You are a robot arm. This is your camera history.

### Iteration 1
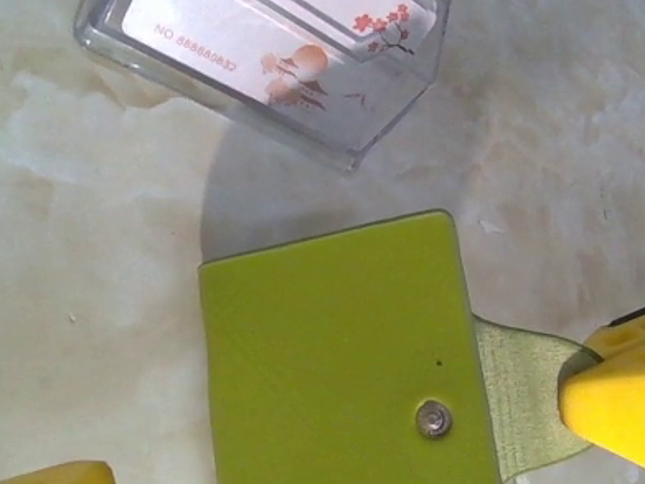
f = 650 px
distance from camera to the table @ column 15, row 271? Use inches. About 6.8 inches.
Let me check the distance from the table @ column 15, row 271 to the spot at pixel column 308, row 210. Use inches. About 3.9 inches.

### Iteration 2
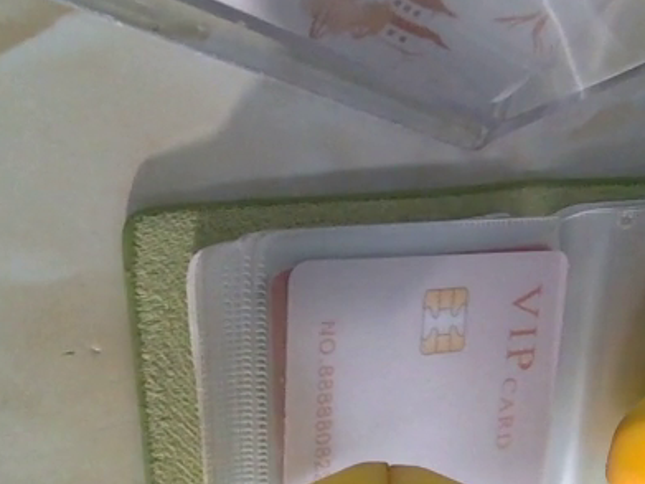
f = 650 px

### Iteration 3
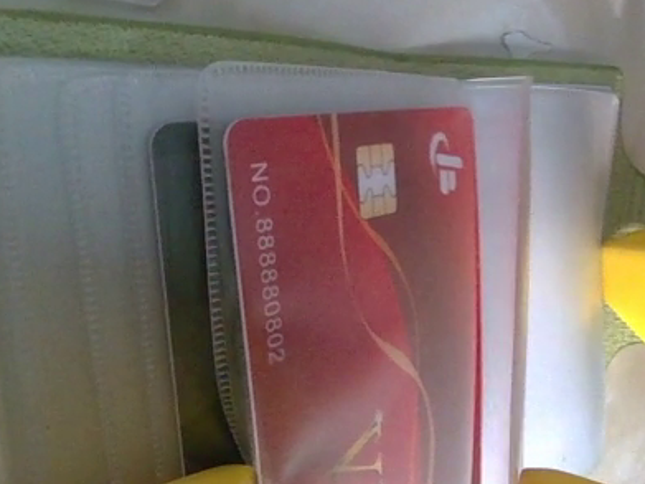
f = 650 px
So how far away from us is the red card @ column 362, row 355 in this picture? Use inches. About 3.7 inches.
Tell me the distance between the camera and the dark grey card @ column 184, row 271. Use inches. About 3.5 inches.
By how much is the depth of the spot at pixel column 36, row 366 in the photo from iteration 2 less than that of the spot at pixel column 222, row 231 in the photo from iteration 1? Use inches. 4.7 inches.
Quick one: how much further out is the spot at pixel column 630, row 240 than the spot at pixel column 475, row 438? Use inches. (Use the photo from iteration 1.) About 9.0 inches.

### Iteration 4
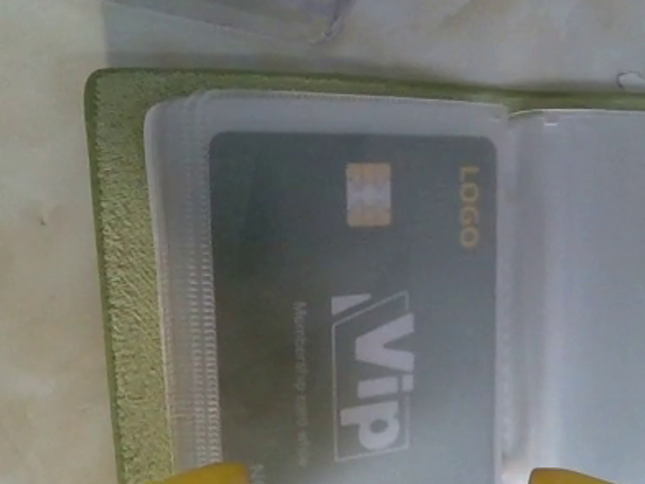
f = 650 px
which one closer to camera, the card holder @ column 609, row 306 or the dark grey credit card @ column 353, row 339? The dark grey credit card.
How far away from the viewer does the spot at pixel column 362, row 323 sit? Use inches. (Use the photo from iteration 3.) About 3.7 inches.

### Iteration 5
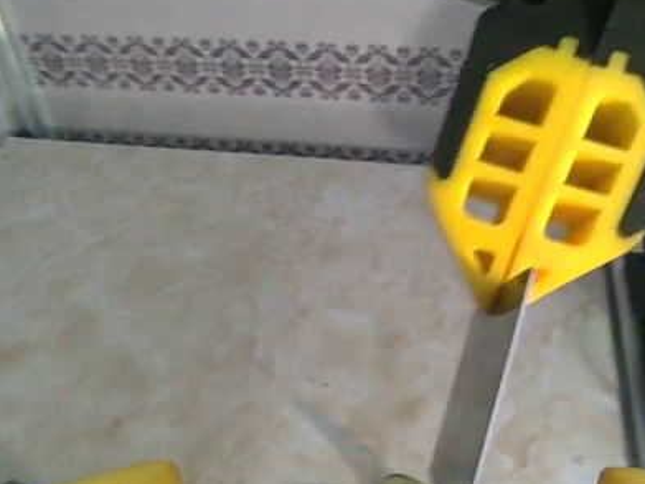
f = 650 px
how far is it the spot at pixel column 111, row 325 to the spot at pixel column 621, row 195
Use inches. About 19.6 inches.

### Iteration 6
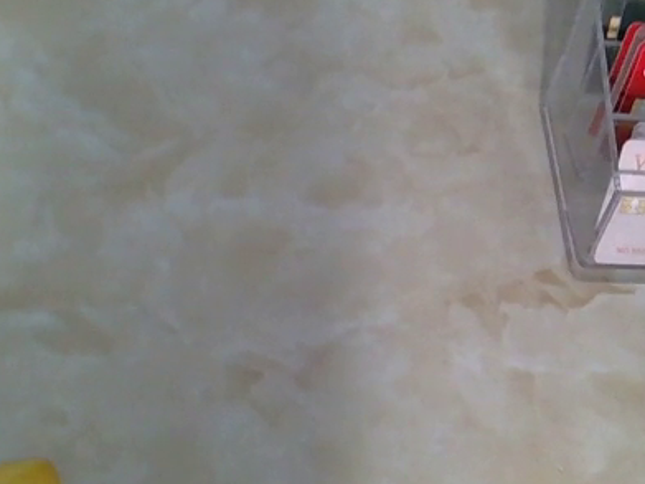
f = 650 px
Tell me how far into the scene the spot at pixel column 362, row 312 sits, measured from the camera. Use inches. About 10.2 inches.
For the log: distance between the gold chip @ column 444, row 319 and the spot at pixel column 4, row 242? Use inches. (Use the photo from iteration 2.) About 2.8 inches.
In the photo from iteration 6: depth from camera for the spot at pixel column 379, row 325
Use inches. About 10.1 inches.
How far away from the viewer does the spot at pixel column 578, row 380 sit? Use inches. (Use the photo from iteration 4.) About 5.4 inches.
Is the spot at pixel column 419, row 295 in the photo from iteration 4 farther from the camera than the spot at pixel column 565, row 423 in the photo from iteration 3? No.
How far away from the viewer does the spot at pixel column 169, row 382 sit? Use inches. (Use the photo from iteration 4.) About 4.2 inches.
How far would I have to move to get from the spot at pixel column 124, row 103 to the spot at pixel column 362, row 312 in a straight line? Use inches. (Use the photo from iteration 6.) About 5.6 inches.
